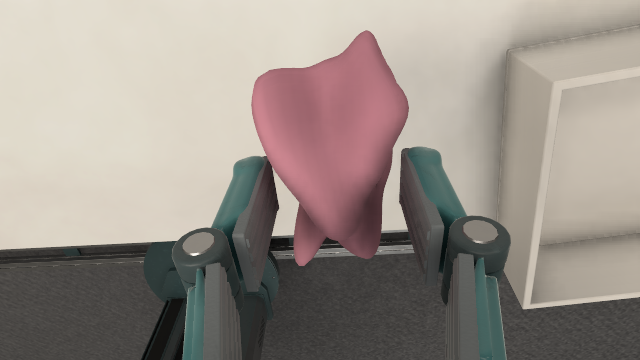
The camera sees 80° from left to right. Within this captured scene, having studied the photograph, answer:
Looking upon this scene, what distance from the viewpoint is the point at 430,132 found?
0.400m

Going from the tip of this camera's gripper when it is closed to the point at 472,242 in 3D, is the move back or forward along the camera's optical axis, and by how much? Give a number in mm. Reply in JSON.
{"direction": "back", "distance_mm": 41}

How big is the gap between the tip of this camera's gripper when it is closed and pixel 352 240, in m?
0.017

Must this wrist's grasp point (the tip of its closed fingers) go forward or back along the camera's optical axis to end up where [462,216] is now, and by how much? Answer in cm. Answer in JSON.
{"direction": "back", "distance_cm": 3.1}

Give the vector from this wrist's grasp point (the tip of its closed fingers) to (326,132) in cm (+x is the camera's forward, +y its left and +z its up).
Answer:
(-1.3, 0.4, 2.2)

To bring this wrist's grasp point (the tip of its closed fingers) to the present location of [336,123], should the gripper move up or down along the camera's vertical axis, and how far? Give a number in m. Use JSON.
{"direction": "up", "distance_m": 0.025}

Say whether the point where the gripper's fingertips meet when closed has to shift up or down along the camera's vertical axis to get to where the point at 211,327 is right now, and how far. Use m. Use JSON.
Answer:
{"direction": "down", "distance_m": 0.025}

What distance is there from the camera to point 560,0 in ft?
1.076

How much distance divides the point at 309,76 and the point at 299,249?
73 millimetres

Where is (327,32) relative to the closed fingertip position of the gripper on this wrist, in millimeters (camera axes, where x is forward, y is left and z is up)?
(211, -1, 141)

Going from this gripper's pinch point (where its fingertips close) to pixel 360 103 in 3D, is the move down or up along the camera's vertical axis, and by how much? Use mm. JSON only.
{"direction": "up", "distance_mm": 31}

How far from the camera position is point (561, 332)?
5.693 ft

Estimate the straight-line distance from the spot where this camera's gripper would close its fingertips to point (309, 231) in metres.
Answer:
0.029

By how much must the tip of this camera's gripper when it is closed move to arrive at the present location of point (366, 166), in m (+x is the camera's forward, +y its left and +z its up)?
(-0.018, -0.008, 0.011)

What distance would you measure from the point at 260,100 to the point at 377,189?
6.1 centimetres

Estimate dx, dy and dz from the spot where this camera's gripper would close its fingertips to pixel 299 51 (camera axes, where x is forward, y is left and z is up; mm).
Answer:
(221, 25, 127)

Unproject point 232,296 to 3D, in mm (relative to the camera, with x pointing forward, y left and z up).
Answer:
(105, 24, -32)

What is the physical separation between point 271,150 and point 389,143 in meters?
0.038

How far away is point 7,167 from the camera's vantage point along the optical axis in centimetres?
43.6

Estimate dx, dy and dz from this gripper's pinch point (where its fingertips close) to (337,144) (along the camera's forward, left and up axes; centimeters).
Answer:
(-1.5, 0.1, 1.8)
